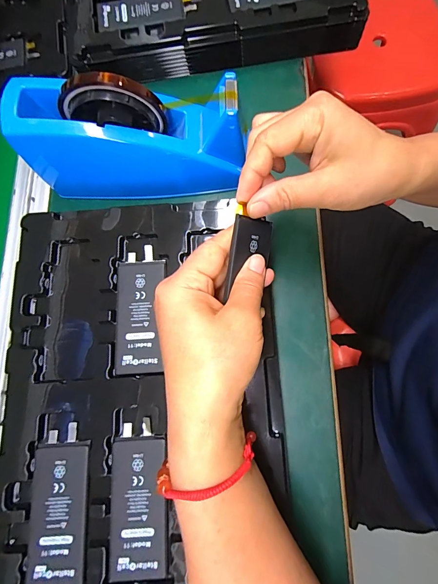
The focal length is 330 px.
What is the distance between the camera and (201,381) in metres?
0.178

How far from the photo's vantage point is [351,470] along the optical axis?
1.359 ft

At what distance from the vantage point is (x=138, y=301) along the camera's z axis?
0.977ft

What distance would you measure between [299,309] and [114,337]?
178 mm

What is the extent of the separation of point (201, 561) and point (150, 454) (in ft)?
0.328

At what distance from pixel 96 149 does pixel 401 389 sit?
37.7 cm

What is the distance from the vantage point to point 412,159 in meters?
0.202

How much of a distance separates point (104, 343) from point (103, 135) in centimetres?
17.9

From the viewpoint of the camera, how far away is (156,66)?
368mm

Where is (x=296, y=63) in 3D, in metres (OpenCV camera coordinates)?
(0.096, -0.280, 0.372)

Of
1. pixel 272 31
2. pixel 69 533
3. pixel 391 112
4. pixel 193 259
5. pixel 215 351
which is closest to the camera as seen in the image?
pixel 215 351

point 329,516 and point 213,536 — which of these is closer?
point 213,536

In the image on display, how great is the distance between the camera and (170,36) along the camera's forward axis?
0.343 meters

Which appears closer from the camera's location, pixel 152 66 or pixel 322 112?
pixel 322 112

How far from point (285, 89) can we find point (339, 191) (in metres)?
0.255

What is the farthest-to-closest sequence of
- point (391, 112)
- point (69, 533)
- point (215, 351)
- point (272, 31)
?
1. point (391, 112)
2. point (272, 31)
3. point (69, 533)
4. point (215, 351)

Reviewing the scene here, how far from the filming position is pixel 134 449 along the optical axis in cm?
27.9

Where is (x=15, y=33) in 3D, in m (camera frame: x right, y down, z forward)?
(-0.255, -0.329, 0.414)

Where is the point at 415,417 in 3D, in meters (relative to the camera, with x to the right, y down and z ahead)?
(0.184, 0.115, 0.298)

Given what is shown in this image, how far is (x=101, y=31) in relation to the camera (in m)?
0.356

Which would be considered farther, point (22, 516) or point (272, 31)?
point (272, 31)

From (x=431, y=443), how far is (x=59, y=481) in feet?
0.996

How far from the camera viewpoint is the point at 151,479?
0.274 metres
